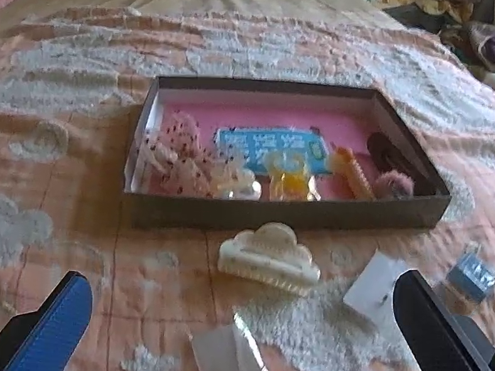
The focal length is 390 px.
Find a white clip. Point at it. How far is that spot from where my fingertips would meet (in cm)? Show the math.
Where the fingertips would meet: pixel (239, 273), depth ≈ 13.1 cm
White clip: pixel (269, 259), depth ≈ 27.6 cm
Forward = object depth - fingertip depth = 27.6 - 13.1 = 14.5 cm
Right of the fingertips ≈ 2.2 cm
Down from the fingertips ≈ 2.8 cm
Total distance = √(forward² + right² + down²) = √(14.5² + 2.2² + 2.8²) = 14.9 cm
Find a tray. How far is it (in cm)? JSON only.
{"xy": [284, 212], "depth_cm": 31.8}
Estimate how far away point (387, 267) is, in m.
0.305
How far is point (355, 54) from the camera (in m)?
0.708
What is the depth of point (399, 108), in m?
0.540
